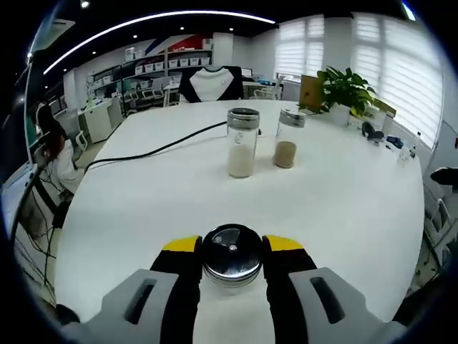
> How long does the seasoning bottle near (242,120) measure from end to end (metres)? Tell me briefly.
My estimate is 0.125 m.
> Can you tell how far the seasoning bottle near (242,120) is from the camera (metres)? Tell me briefly.
About 0.222 m.
> the seasoning bottle near (242,120), width
Answer in metres. Tell me briefly.
About 0.046 m, judging by the image.
> how far away is the potted plant from the camera in this shot
Answer in metres. Tell me briefly.
0.581 m.
> Looking at this photo, what's the depth of the glossy metal lid near (232,246) (metres)? Tell me briefly.
Close to 0.088 m.
